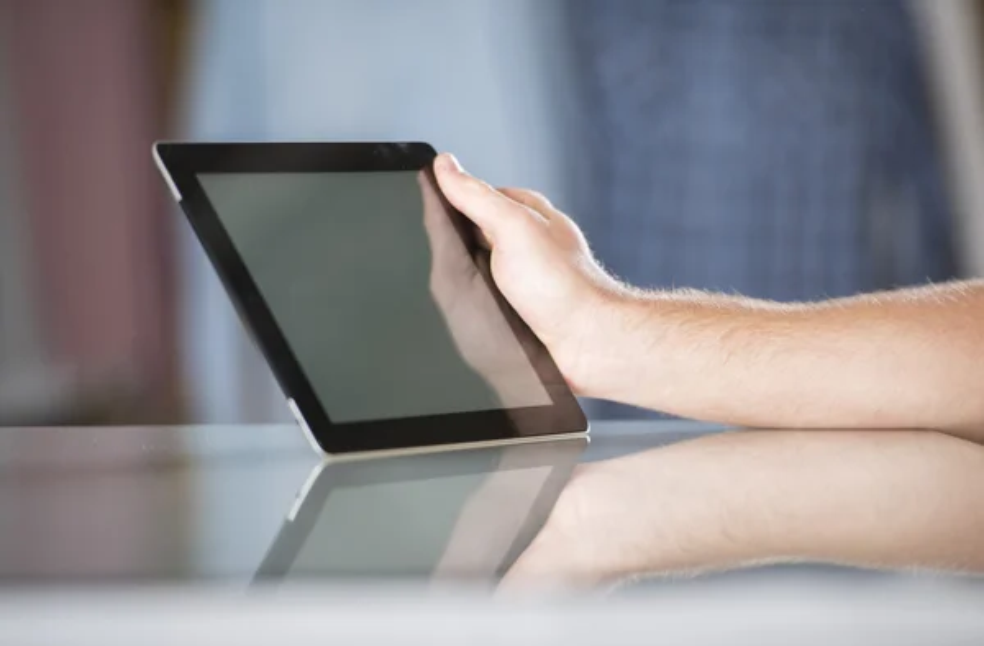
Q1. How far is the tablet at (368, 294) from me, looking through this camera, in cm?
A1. 117 cm

